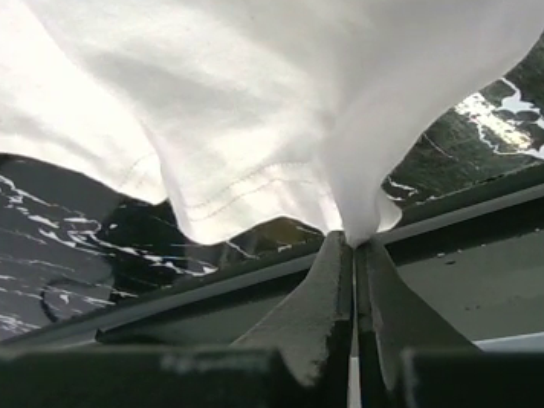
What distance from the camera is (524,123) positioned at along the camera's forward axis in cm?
17.3

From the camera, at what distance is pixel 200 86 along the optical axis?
172 millimetres

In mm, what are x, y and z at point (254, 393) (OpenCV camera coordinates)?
(-1, 11, 35)

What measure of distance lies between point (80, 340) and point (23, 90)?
410 millimetres

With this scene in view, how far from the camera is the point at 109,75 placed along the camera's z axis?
0.545 ft

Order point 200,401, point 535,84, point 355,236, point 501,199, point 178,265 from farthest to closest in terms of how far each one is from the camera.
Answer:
point 178,265
point 501,199
point 535,84
point 355,236
point 200,401

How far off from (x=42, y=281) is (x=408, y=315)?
364 millimetres

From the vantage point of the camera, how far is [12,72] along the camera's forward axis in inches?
7.23

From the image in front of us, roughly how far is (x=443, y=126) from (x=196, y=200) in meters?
0.083

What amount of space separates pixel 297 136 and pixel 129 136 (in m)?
0.059

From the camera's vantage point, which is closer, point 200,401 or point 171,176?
point 200,401

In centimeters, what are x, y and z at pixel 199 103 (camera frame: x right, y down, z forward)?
(-2.0, -2.9, 17.5)

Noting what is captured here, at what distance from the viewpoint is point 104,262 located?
35.6 cm

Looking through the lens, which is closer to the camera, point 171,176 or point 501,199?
point 171,176

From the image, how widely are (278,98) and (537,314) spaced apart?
22.0 centimetres

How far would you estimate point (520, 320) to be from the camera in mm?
329

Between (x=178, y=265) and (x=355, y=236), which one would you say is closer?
(x=355, y=236)

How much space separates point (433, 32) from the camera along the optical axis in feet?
0.465

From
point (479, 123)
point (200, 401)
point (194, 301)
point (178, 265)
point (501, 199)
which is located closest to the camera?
point (200, 401)

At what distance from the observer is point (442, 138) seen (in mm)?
189

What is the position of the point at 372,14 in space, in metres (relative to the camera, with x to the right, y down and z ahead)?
(0.024, -0.046, 0.143)

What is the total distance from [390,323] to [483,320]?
0.275m

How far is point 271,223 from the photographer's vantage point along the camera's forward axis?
272mm
